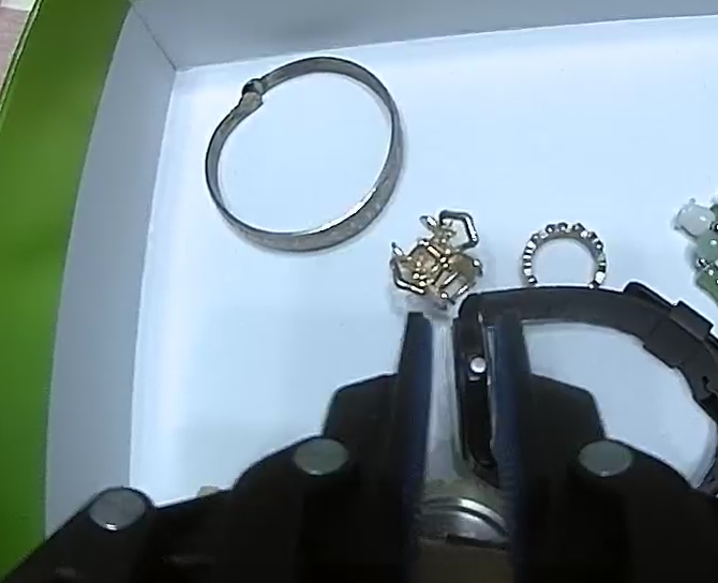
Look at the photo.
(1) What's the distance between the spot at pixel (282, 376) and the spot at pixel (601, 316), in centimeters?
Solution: They're about 8.2 centimeters apart.
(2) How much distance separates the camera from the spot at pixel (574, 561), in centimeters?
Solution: 7.0 centimeters or so.
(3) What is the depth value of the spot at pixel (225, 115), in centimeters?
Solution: I'd say 19.8 centimeters.
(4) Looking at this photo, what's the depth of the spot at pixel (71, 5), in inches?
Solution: The camera is 5.9 inches from the spot at pixel (71, 5).
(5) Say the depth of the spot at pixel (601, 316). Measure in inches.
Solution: I'd say 5.9 inches.
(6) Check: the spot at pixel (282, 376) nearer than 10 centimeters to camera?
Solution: nope
